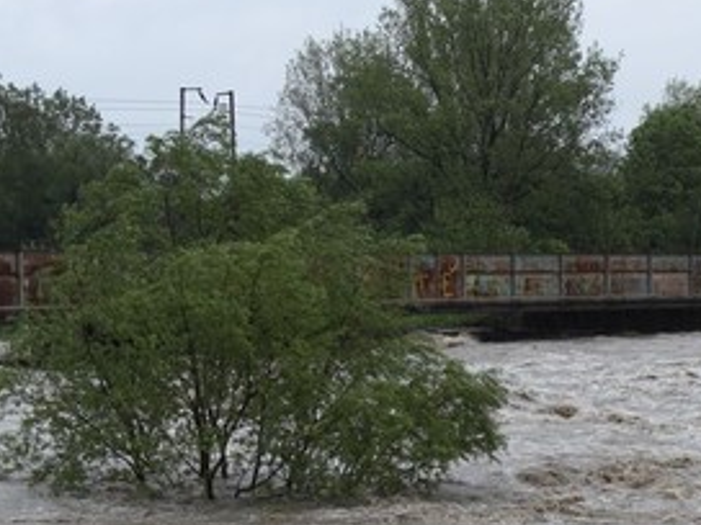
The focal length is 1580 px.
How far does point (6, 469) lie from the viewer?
17.7m

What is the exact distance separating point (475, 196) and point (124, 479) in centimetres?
5654

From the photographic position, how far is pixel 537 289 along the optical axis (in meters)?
58.8

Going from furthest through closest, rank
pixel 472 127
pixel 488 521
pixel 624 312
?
pixel 472 127
pixel 624 312
pixel 488 521

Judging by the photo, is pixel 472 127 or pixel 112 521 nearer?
pixel 112 521

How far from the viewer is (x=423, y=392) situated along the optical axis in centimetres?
1617

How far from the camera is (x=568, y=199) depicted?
248ft

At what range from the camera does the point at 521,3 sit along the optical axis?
2889 inches

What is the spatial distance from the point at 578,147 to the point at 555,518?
62.0 metres

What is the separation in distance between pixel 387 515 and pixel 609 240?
63420 mm

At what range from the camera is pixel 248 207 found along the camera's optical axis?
17.1 meters

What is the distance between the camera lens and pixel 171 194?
17.2 m

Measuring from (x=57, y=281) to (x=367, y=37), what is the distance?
63.3 meters

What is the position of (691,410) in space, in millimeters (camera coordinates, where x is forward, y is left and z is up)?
(25848, -5666, -2461)

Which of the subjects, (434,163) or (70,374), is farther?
(434,163)

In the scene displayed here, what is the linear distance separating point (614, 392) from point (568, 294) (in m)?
29.6

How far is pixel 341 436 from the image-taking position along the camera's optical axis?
51.8ft

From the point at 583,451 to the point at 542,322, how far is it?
4070 cm

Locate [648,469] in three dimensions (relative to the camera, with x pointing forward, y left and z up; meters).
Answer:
(18.20, -3.47, -2.42)

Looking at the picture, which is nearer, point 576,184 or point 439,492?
point 439,492

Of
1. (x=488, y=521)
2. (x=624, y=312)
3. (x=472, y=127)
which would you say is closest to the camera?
(x=488, y=521)

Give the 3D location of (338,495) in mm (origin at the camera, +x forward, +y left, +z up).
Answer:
(15958, 111, -2354)

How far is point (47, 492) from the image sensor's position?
17.0 m
